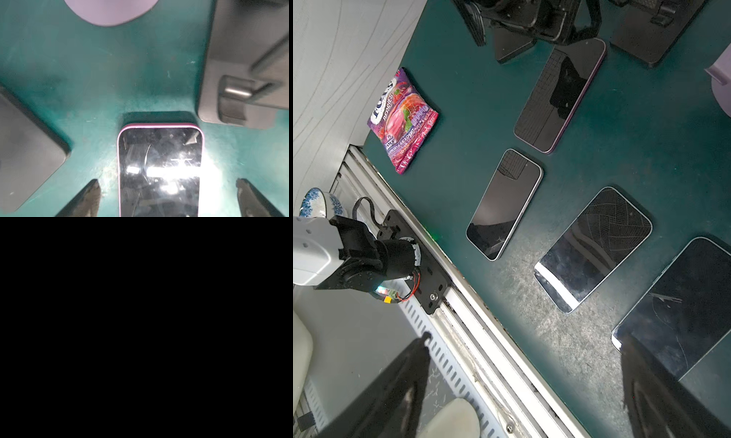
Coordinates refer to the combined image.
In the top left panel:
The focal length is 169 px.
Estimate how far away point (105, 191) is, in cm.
15.1
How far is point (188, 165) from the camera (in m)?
0.14
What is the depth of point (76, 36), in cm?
12.9
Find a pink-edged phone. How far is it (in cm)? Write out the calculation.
Position in the image: (159, 153)
Opposite edges: (118, 180), (200, 180)
Size in the image = 200 - 118 = 82 px
Real size ≈ 7.1 cm
Distance = focal length * real size / size in the image = 169 * 7.1 / 82 = 14.6 cm
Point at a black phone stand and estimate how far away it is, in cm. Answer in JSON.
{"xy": [229, 41], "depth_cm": 13.2}
